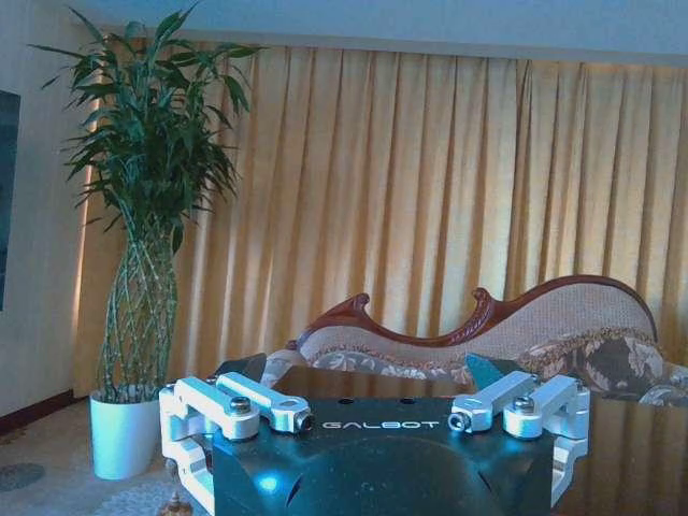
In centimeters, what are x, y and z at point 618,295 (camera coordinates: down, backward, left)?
(14.6, -193.2, -125.0)

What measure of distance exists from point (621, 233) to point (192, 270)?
2.591 meters

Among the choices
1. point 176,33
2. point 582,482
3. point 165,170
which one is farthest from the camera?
point 176,33

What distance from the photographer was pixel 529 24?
2070 mm

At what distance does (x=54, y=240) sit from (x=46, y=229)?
8.9cm

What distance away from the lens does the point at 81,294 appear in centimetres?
264.2

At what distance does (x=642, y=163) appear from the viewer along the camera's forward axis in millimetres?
2481

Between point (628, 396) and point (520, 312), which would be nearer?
point (628, 396)

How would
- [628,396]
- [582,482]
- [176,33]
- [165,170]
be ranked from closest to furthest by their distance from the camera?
1. [582,482]
2. [628,396]
3. [165,170]
4. [176,33]

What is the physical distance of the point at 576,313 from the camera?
1901mm

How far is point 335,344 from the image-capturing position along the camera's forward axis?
1.877 meters

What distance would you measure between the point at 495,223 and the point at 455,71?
3.109 feet

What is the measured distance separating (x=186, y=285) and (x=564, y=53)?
8.519 ft

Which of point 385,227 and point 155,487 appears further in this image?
point 385,227

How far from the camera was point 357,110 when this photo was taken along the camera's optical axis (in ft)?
8.479

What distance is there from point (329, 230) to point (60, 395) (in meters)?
1.922

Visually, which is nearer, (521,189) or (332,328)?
(332,328)

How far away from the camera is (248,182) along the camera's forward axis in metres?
2.622

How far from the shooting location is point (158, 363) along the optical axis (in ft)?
6.540

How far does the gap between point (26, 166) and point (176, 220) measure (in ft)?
3.123

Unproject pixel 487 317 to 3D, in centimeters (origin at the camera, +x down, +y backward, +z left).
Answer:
(25.8, -200.9, -67.0)

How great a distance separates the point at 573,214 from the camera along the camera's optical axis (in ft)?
8.244

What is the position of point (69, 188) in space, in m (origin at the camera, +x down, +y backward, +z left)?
(-0.441, -2.480, 1.637)
